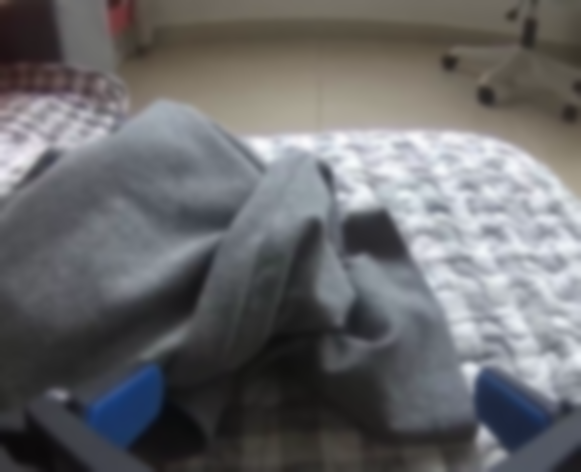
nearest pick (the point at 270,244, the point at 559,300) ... the point at 270,244
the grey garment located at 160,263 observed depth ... 179 mm
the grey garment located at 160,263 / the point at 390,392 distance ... 105 mm
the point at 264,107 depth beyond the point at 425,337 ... 1210 mm
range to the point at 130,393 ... 106 mm
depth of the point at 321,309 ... 184 mm
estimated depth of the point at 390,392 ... 186 mm
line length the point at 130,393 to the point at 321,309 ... 93 mm
